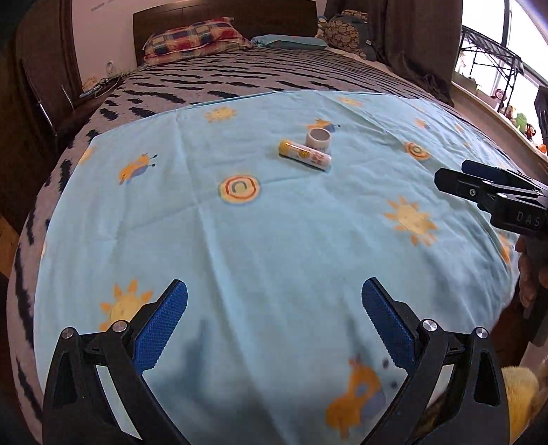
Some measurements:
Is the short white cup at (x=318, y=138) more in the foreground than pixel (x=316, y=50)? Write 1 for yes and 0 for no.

1

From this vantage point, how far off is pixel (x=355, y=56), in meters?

1.147 m.

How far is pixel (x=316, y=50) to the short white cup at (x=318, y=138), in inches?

57.1 in.

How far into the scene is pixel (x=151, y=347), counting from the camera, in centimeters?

6.5 cm.

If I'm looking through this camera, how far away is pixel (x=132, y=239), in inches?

7.0 in.

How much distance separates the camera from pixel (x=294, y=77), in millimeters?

535 mm.

